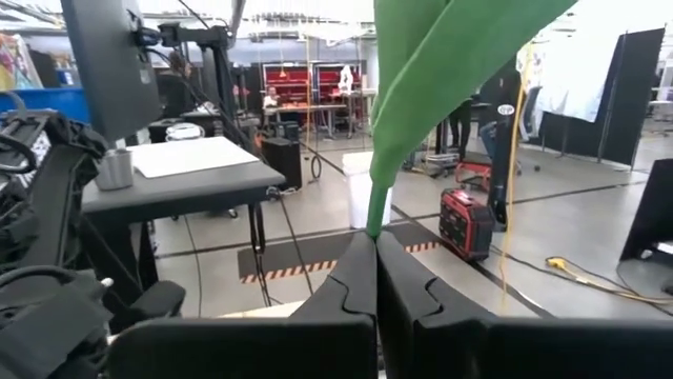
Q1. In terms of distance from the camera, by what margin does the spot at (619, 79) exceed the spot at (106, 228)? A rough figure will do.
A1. Around 3.4 meters deeper.

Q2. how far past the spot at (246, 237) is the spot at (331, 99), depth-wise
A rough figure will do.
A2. Around 2.5 meters deeper.

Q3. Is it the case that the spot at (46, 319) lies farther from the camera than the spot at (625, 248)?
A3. no

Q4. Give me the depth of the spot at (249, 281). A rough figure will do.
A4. The depth is 2.2 meters.

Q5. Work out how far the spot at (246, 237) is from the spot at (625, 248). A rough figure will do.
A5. It's about 2.7 meters.

